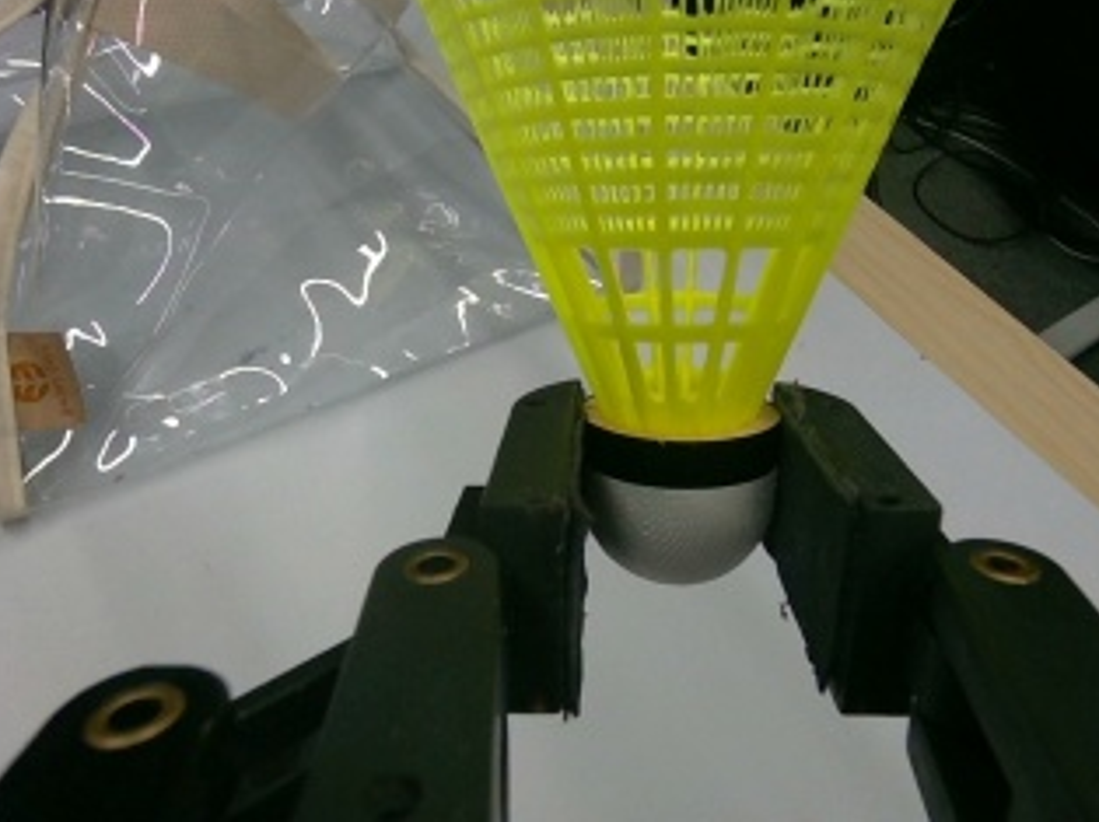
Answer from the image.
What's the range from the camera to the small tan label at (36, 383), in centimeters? ~23.9 centimetres
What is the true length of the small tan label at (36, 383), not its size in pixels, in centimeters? ~3.0 centimetres
